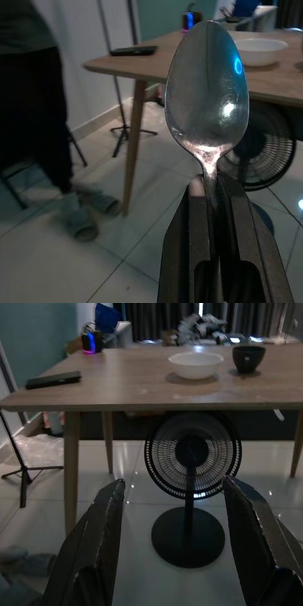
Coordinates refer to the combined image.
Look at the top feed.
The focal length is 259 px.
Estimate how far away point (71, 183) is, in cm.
121.1
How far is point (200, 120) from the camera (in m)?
0.121
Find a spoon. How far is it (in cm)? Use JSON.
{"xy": [207, 88], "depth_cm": 12.4}
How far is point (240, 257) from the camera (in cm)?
6.5
